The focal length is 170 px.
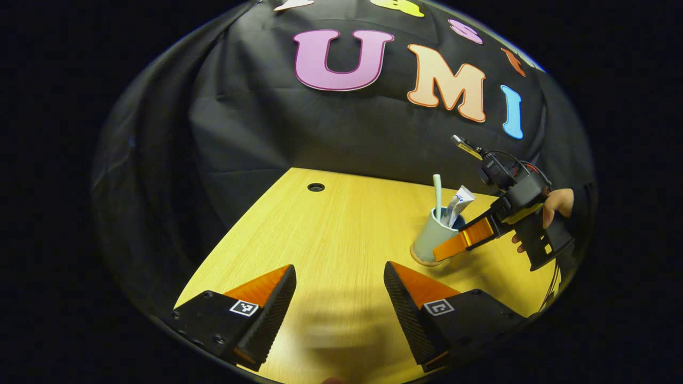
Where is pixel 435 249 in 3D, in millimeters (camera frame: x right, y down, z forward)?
(169, 110, 259)

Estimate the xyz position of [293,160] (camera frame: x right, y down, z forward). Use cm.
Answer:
(-17.9, -15.0, 61.0)

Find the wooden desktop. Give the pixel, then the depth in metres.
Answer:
(331,229), 0.376 metres

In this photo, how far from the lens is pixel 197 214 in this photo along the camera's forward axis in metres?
0.537

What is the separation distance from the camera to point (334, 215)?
0.423m

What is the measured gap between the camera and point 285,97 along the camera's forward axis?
17.66 inches

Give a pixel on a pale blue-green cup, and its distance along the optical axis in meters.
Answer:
[427, 242], 0.292 meters

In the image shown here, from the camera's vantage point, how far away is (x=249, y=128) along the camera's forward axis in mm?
495

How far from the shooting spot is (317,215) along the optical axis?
41.5 cm

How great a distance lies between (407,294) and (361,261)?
8.88 inches

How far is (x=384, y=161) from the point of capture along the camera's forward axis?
0.589 meters

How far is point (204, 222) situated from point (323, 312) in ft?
2.287

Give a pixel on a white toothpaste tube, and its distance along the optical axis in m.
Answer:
[460, 204], 0.247 m

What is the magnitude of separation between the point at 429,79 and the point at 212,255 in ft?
2.595

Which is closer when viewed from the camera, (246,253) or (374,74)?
(246,253)

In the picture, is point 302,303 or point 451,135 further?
point 451,135

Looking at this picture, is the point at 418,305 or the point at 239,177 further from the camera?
the point at 239,177

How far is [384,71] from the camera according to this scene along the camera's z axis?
380 mm

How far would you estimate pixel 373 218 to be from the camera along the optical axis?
0.427 metres

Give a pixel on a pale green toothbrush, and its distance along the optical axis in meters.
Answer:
[437, 193], 0.299 meters

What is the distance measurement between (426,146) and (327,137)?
0.352 meters
